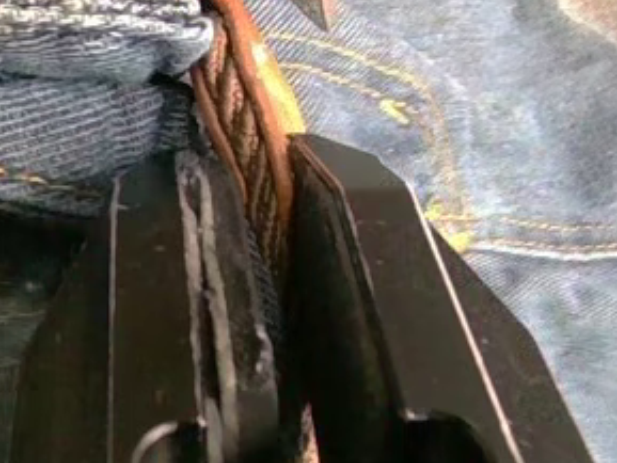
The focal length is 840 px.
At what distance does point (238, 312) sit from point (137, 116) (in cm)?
3.2

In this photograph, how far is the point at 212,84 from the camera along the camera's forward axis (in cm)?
9.2

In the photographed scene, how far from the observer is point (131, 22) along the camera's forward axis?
0.084 meters

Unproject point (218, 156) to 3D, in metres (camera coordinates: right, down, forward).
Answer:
(-0.010, -0.008, 0.091)

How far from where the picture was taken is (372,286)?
0.069 meters

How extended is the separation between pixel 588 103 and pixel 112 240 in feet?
0.721

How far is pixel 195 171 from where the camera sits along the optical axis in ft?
0.283

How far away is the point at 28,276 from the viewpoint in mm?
101

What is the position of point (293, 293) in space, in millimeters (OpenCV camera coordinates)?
(-2, 6, 84)

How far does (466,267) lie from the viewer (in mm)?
74

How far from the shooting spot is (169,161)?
87 millimetres

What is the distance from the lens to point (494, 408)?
0.064 m

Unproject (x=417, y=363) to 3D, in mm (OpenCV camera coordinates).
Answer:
(8, 10, 65)

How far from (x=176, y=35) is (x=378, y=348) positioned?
1.63 inches

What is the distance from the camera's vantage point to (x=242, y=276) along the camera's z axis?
0.246 feet

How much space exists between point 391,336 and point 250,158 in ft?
0.100
